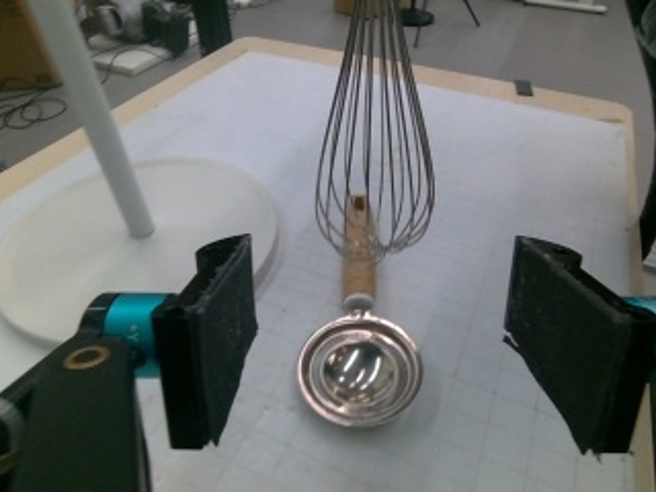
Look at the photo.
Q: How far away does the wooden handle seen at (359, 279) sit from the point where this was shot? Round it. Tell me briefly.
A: 30 centimeters from the camera.
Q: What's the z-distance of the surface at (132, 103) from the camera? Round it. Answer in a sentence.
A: It's 53 centimeters away.
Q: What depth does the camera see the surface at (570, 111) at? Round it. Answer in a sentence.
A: The depth is 54 centimeters.
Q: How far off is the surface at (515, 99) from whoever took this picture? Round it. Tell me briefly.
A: Somewhere near 57 centimeters.
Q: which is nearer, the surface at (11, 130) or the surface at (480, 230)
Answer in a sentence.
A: The surface at (480, 230) is closest.
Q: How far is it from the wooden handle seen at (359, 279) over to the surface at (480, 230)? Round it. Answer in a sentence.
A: It's about 13 centimeters.
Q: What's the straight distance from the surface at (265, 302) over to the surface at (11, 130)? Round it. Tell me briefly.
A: ~189 centimeters
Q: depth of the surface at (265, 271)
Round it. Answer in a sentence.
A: Its depth is about 33 centimeters.
